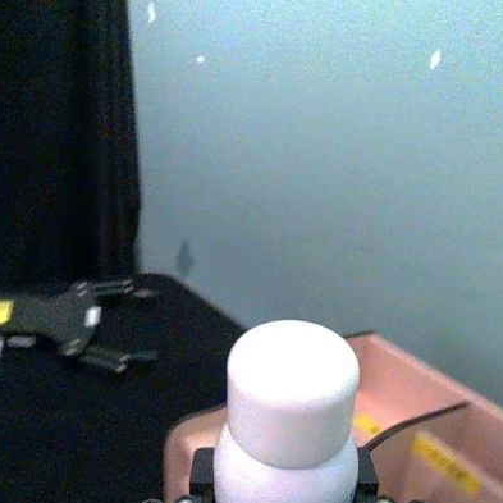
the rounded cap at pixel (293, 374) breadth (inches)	1.2
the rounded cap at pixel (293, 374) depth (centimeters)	11.9
